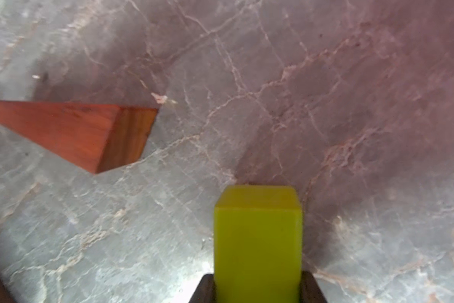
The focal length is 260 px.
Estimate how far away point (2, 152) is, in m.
0.129
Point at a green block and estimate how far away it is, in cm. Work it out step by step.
Pixel: (257, 214)
Edges: (215, 281), (299, 281)
Size in pixels = 299 - 215 = 84 px
Physical size ≈ 2.8 cm
Depth = focal length * physical size / size in pixels = 260 * 2.8 / 84 = 8.7 cm
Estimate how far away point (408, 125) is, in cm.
11.1
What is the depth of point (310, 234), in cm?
11.8
